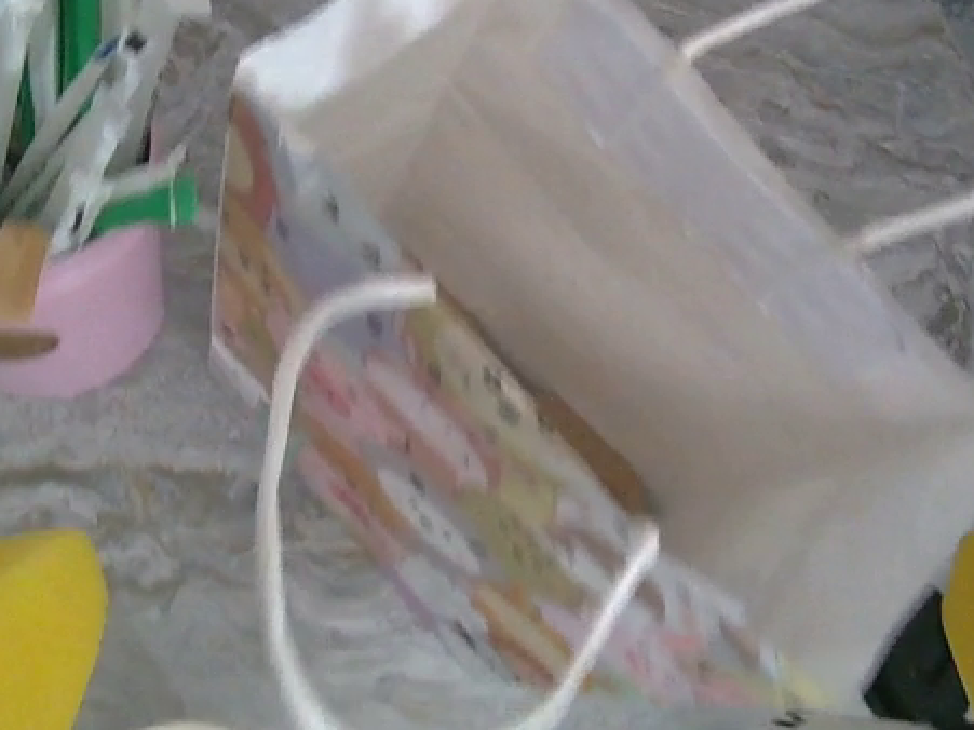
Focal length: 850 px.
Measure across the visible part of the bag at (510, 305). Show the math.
True size ≈ 24.4 cm
Endpoints: (214, 287), (924, 332)
Apparent size = sqrt((924 - 214)^2 + (332 - 287)^2) = 711 px
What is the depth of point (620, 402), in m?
0.391
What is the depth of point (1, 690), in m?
0.077
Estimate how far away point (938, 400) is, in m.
0.256
